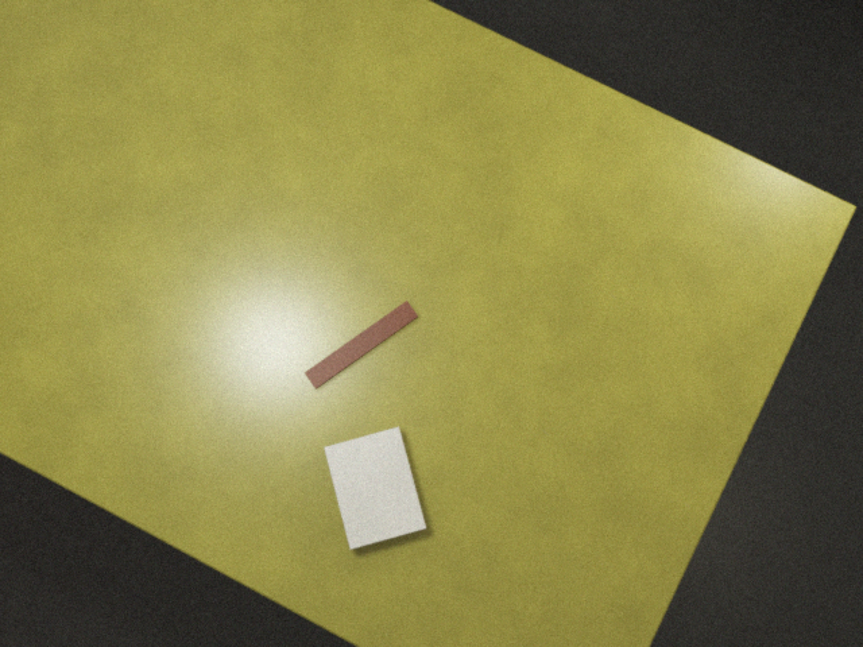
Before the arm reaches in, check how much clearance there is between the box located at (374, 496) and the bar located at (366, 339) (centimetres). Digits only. 6.3
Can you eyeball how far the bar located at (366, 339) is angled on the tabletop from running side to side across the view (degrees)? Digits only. 36
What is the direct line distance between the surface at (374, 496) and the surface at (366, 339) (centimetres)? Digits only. 16.7
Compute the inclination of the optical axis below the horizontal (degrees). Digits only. 81
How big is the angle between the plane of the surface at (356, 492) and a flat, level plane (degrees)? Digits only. 0
